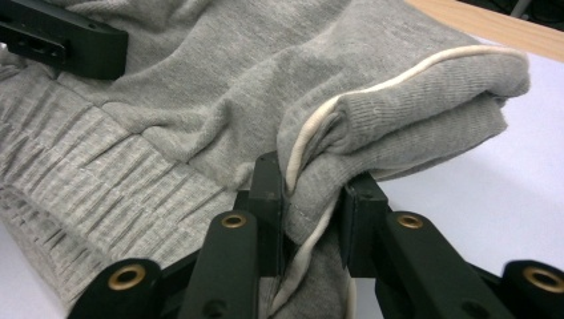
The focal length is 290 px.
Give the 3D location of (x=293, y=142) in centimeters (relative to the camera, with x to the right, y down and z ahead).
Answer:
(0.3, -0.5, 8.4)

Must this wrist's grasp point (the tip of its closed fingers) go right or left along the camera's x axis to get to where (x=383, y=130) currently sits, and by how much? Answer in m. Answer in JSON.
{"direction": "right", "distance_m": 0.018}

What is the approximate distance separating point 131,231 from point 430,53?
112 millimetres

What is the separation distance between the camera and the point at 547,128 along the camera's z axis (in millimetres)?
206

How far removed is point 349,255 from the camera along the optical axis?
7.6cm

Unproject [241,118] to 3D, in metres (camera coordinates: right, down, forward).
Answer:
(-0.015, -0.015, 0.110)

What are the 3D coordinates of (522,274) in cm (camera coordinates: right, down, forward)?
(4.7, 2.3, 5.7)

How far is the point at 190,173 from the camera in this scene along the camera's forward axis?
11.8 cm

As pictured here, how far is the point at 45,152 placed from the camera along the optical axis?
4.96 inches

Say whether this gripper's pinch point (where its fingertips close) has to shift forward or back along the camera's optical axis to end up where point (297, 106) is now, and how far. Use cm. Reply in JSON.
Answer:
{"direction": "back", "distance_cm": 2.2}

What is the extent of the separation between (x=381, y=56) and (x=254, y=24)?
0.063 m

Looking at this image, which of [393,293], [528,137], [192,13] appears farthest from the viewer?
[528,137]

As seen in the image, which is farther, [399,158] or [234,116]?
[234,116]

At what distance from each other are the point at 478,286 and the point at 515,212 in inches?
6.36

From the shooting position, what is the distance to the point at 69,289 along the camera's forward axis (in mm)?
115

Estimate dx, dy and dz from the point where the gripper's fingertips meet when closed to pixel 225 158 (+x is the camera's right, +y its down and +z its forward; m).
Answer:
(-0.031, -0.007, 0.002)

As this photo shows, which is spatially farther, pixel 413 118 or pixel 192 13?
pixel 192 13

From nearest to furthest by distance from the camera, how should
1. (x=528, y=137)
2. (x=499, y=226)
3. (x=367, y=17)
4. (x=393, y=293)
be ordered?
(x=393, y=293) → (x=367, y=17) → (x=499, y=226) → (x=528, y=137)

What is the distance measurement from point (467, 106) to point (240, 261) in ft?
0.253

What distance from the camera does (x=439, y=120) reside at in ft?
0.270

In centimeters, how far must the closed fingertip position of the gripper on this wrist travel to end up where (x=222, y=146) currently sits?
3.5

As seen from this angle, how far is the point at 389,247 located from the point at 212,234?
0.039 m

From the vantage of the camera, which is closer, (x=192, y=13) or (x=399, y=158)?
(x=399, y=158)

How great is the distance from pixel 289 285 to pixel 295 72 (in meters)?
0.068

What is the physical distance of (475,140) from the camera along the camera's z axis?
0.282 feet

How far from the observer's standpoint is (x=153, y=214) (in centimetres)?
10.3

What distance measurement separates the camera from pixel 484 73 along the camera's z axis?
0.259ft
